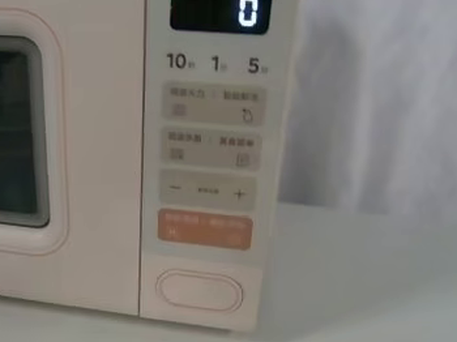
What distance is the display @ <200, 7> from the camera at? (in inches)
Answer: The depth is 10.7 in.
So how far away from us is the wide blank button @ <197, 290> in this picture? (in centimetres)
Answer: Around 34.3 cm.
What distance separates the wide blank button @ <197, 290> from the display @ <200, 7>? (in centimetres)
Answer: Just about 17.7 cm.
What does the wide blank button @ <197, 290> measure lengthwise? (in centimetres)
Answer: Somewhere around 5.7 cm.
